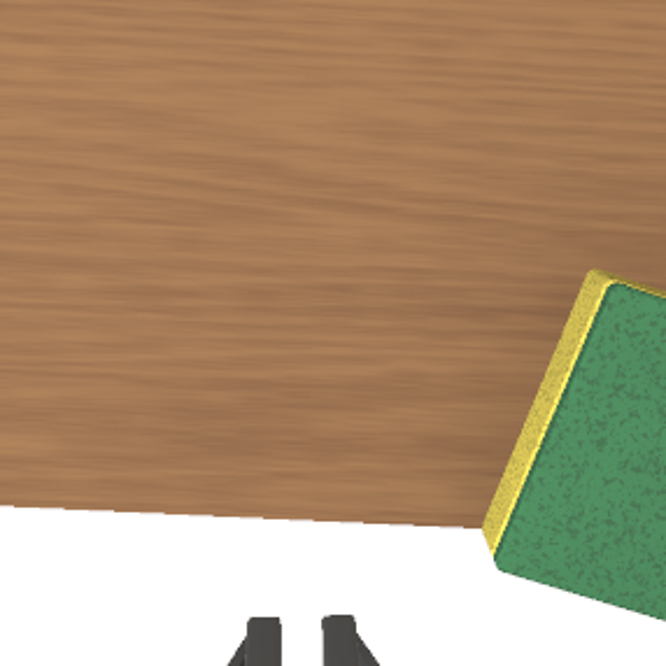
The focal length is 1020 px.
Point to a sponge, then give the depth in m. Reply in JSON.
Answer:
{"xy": [636, 445], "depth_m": 0.280}

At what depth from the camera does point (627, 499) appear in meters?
0.28

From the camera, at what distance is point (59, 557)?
31.3cm

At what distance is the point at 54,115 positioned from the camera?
0.28 metres

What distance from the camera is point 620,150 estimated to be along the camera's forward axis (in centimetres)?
28.6

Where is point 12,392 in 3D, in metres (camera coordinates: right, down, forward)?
(-0.094, 0.017, 0.298)

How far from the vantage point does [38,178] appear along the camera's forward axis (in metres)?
0.28

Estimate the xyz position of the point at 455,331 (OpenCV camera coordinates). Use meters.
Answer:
(0.035, 0.000, 0.298)

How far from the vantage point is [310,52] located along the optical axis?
0.28m

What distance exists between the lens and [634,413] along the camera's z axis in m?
0.28

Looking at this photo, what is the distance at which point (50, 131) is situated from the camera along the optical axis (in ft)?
0.92
